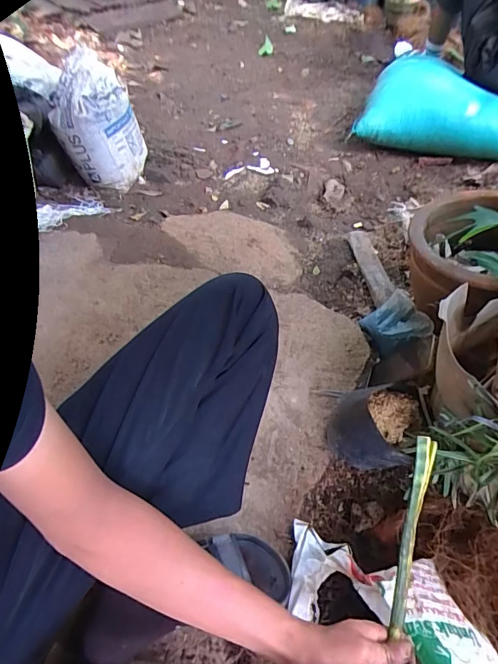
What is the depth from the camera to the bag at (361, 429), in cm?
68.9
